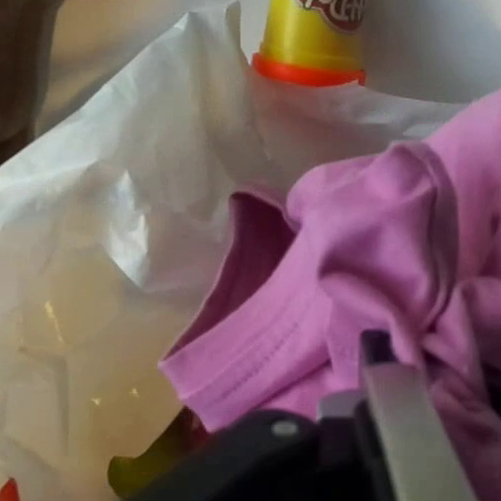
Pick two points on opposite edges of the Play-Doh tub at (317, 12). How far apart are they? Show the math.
True span ≈ 4.0 cm
Opposite edges: (269, 7), (363, 17)
Span in pixels = sqrt((363 - 269)^2 + (17 - 7)^2) = 95 px
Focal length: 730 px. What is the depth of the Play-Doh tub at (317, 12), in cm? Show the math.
Depth = focal length * true span / span in pixels = 730 * 4.0 / 95 = 30.7 cm
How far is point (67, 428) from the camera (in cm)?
31.0
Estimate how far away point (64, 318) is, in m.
0.289
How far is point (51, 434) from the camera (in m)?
0.304
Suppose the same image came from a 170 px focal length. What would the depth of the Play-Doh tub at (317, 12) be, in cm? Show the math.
Depth = focal length * true span / span in pixels = 170 * 4.0 / 95 = 7.2 cm
